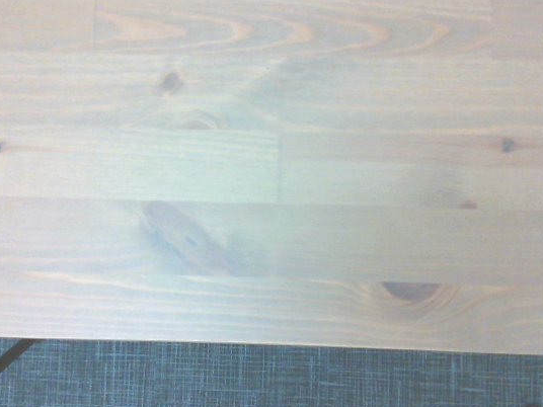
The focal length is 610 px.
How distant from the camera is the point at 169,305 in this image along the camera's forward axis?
1.234 feet

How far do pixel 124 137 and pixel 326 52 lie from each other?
13.7 cm

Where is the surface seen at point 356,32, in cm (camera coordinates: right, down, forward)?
(5.2, -10.6, 38.4)

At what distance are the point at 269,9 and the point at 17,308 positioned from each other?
0.795 feet

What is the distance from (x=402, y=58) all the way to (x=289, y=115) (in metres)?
0.078

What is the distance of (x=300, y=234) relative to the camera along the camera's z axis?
1.238 ft

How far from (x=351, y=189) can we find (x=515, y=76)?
0.393 feet

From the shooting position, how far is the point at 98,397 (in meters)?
1.087

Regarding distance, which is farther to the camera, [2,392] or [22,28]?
[2,392]

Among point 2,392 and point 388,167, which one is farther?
point 2,392

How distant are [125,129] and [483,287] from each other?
239mm

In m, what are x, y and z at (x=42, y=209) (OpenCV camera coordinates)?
(-0.143, 0.003, 0.380)

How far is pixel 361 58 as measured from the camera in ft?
1.257

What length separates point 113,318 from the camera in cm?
37.6

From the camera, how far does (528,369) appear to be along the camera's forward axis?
1122 millimetres

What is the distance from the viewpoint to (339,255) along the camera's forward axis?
376 millimetres

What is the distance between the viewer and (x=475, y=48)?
382mm

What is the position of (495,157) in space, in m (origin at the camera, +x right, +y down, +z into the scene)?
(0.135, -0.028, 0.376)

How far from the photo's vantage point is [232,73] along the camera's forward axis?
38.4 centimetres

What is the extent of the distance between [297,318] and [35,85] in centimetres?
21.8
